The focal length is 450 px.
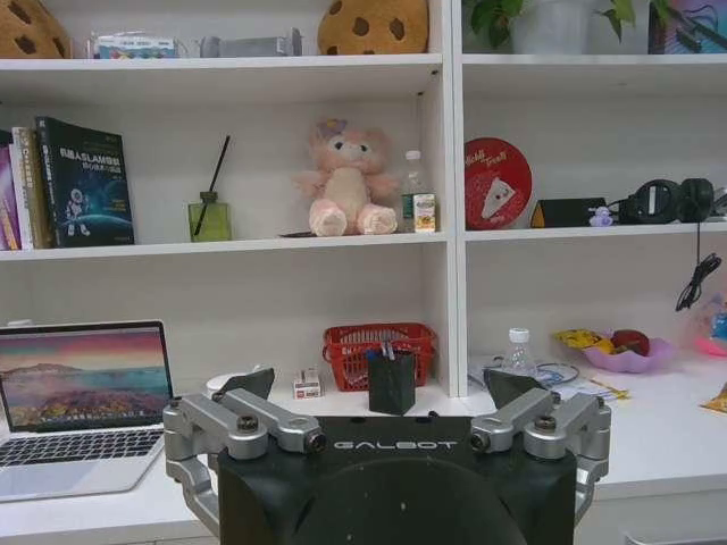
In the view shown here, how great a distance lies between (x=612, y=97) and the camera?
1.104 m

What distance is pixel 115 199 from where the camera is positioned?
100.8 cm

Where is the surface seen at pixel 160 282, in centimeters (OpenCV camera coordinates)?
(-48.5, 1.5, 108.5)

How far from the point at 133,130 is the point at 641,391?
1271mm

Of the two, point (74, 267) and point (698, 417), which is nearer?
point (698, 417)

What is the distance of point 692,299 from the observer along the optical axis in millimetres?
911

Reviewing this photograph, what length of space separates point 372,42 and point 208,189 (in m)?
0.503

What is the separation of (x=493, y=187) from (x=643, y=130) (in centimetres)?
45.8

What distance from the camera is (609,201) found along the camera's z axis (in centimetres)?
115.0

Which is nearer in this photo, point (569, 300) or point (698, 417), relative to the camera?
point (698, 417)

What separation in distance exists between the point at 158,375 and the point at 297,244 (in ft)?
1.143

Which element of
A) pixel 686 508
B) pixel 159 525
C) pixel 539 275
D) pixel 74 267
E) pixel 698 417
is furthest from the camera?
pixel 539 275

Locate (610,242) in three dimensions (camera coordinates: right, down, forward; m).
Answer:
(0.667, -0.089, 1.168)

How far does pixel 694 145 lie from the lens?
1.154 m

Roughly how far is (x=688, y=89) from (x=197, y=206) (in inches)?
47.70

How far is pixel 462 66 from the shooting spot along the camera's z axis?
2.827 ft

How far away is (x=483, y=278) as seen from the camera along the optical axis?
1154 mm

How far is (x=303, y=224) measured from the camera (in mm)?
1098

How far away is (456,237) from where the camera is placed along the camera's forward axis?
891 mm

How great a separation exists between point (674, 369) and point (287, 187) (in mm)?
1015

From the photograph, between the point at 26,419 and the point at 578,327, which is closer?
the point at 26,419

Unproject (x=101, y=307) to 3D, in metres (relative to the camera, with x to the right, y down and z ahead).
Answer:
(-0.629, 0.077, 1.080)

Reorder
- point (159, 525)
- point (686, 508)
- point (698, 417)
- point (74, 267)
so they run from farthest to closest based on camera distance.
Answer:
point (74, 267)
point (698, 417)
point (686, 508)
point (159, 525)
